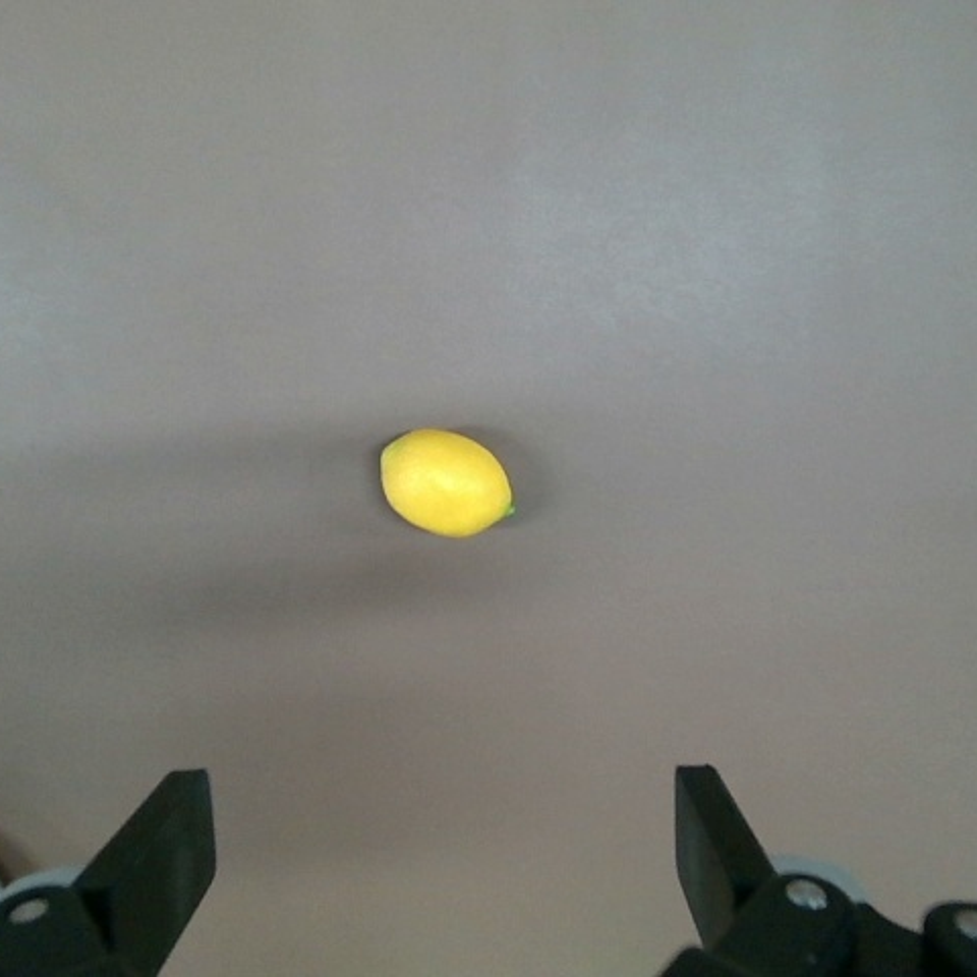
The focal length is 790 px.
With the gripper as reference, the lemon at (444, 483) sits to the left.
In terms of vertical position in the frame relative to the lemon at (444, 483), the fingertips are further down.
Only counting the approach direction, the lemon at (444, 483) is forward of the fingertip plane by 0.316 metres.
